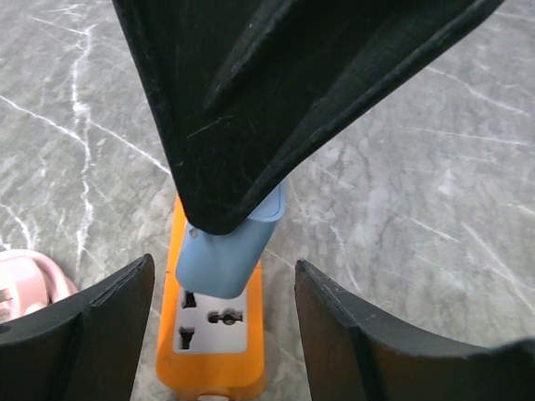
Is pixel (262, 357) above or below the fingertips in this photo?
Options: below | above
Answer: below
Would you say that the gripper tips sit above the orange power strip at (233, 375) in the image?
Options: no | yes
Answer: yes
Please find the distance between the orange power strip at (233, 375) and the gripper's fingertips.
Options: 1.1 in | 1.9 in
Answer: 1.9 in
